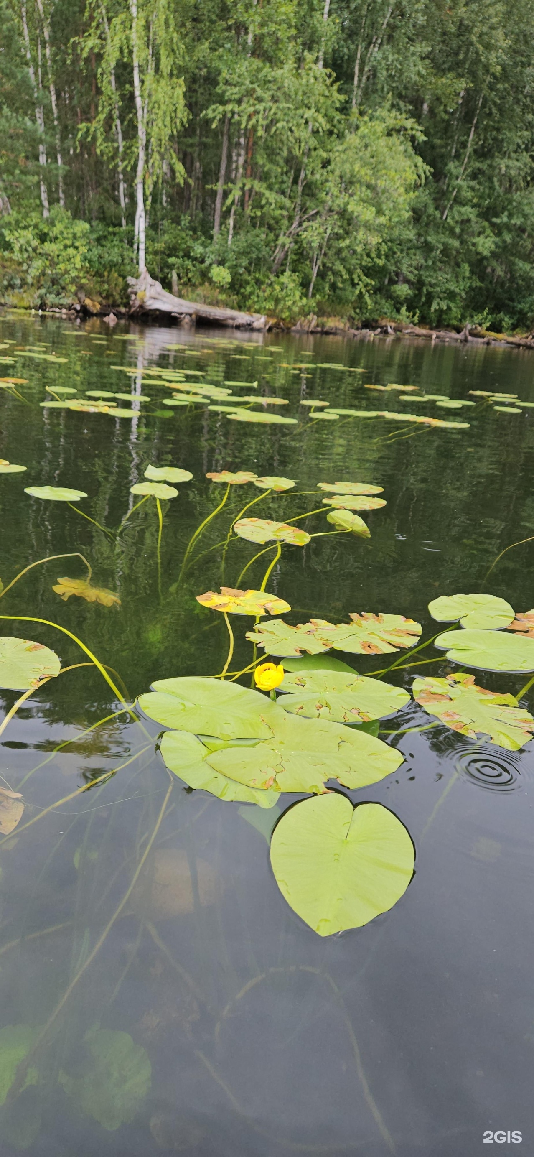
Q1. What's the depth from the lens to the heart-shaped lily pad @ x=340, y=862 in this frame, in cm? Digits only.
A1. 100.8

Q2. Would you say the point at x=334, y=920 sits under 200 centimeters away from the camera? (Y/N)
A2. Y.

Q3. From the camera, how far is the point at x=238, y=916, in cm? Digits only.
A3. 98.3

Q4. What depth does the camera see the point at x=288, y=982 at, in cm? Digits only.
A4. 95.3

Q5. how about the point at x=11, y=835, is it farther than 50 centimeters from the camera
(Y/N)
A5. Y.

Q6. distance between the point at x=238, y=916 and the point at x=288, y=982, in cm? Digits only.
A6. 9.9

